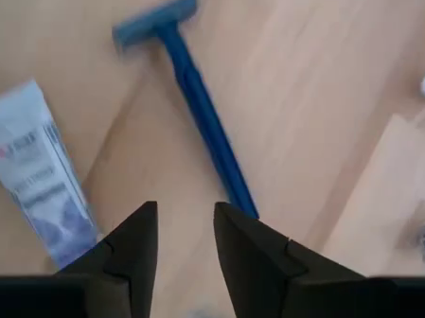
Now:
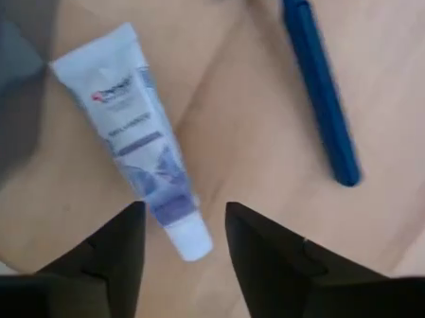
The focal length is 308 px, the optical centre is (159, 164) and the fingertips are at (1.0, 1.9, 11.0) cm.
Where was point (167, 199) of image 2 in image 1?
[71, 249]
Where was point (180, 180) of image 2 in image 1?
[83, 231]
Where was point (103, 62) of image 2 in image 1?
[8, 119]
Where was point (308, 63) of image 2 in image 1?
[202, 124]
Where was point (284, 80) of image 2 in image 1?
[187, 134]
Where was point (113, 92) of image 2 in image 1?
[18, 146]
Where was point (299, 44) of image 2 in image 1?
[193, 107]
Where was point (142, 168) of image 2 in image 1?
[47, 220]
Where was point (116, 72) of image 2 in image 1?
[22, 127]
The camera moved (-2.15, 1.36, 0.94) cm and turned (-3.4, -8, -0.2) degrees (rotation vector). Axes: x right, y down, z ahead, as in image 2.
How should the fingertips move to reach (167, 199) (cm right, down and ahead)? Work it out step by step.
Same point in image 1: (71, 249)
Lens distortion: small
With the camera's turn undone = (71, 249) rotated by (3.4, 8, 0.2) degrees = (117, 227)
Shift in x = 117 - 167 = -50 px
Pixels from centre = 117 - 159 = -42 px
Depth = (focal length × move right - pixels from centre × move ahead) / shift = (308 × (-2.15) - (-42) × 0.94) / (-50) = (-662.2 - (-39.48)) / (-50) = -622.72 / (-50) = 12.5 cm
Right of the camera = (x - centre x) × depth / focal length = (167 - 159) × 12.5 / 308 = 0.3 cm
Down from the camera = (y - centre y) × depth / focal length = (199 - 164) × 12.5 / 308 = 1.4 cm
Offset = (right, down, depth) - fingertips = (0.3, 1.4, 12.5) - (1.0, 1.9, 11.0) = (-0.7, -0.5, 1.5) cm
Would the fingertips close on that exact spot? no
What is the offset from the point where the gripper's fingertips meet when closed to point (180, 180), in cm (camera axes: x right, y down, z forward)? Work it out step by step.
Same point in image 1: (83, 231)
Lens distortion: small
With the camera's turn undone = (83, 231) rotated by (3.4, 8, 0.2) degrees = (128, 211)
Shift in x = 128 - 180 = -52 px
Pixels from centre = 128 - 159 = -31 px
Depth = (focal length × move right - pixels from centre × move ahead) / shift = (308 × (-2.15) - (-31) × 0.94) / (-52) = (-662.2 - (-29.14)) / (-52) = -633.06 / (-52) = 12.2 cm
Right of the camera = (x - centre x) × depth / focal length = (180 - 159) × 12.2 / 308 = 0.8 cm
Down from the camera = (y - centre y) × depth / focal length = (180 - 164) × 12.2 / 308 = 0.6 cm
Offset = (right, down, depth) - fingertips = (0.8, 0.6, 12.2) - (1.0, 1.9, 11.0) = (-0.2, -1.3, 1.2) cm
Would the fingertips close on that exact spot? no
